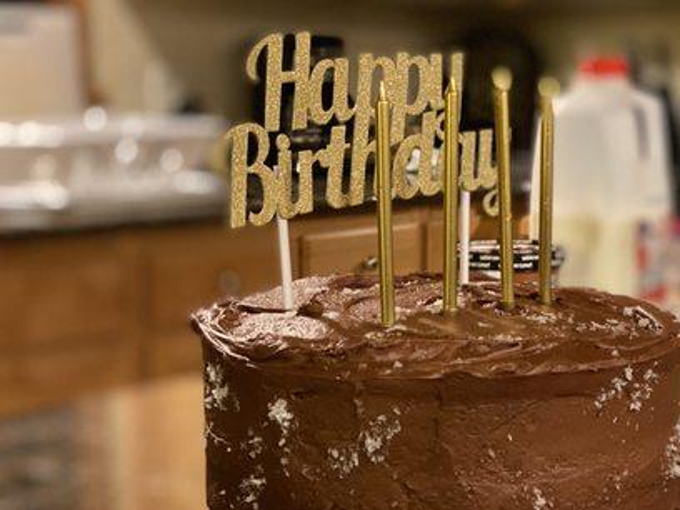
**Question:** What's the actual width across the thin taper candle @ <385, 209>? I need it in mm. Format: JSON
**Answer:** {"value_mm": 6}

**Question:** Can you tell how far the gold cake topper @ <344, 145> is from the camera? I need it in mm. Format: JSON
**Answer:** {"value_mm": 897}

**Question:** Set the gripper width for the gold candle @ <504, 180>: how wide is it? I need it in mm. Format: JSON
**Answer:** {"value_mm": 6}

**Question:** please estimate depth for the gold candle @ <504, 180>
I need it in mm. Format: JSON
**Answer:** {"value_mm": 902}

